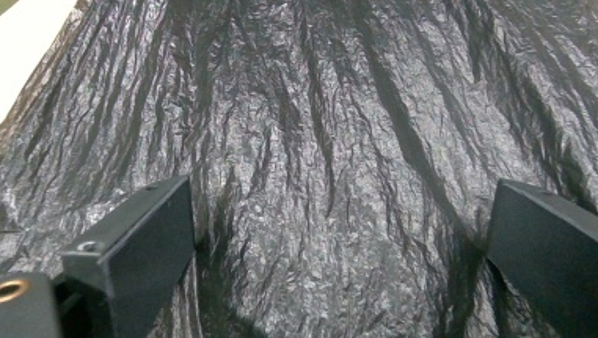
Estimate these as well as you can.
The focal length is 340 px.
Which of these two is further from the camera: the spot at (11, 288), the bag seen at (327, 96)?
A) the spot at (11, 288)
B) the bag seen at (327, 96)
B) the bag seen at (327, 96)
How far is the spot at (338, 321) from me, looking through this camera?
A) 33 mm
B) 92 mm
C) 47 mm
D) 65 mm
B) 92 mm
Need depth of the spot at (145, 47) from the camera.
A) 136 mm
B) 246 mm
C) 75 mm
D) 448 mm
A) 136 mm
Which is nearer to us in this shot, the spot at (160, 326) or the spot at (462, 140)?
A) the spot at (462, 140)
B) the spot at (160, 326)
B) the spot at (160, 326)
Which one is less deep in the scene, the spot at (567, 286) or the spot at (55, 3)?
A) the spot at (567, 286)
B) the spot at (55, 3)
A) the spot at (567, 286)
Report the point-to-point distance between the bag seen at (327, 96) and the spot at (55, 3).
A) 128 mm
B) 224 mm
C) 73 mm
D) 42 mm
A) 128 mm
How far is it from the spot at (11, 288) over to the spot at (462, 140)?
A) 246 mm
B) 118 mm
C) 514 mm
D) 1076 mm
B) 118 mm
